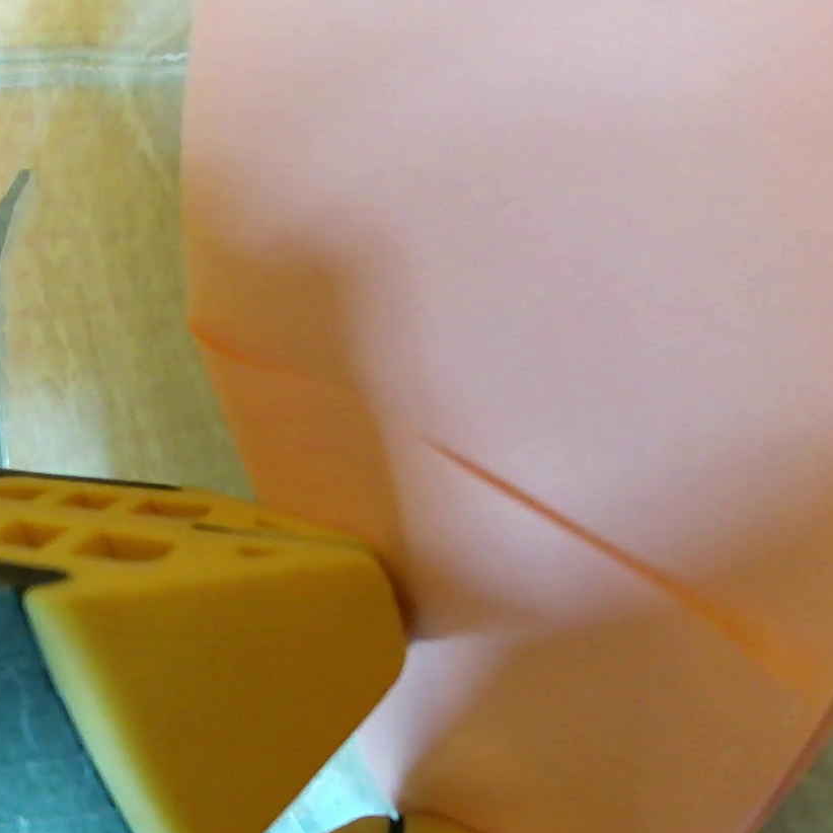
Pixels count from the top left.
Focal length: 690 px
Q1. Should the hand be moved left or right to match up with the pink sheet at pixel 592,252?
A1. right

